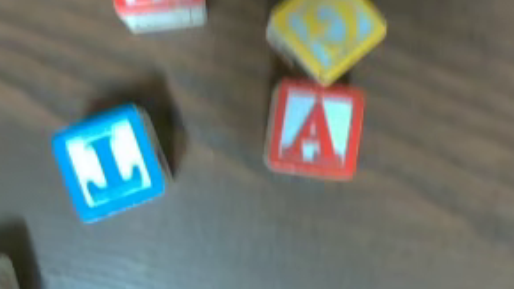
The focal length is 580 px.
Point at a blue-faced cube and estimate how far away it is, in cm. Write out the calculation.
Location: (109, 149)
Endpoints: (64, 181), (158, 144)
Apparent size = √((158 - 64)² + (181 - 144)²) = 101 px
True size ≈ 3.3 cm
Depth = focal length · true size / apparent size = 580 · 3.3 / 101 = 19.0 cm
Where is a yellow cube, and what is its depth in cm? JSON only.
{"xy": [328, 23], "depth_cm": 19.7}
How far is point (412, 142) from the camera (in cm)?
23.0
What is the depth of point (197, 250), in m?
0.223
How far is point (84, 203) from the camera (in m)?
0.190
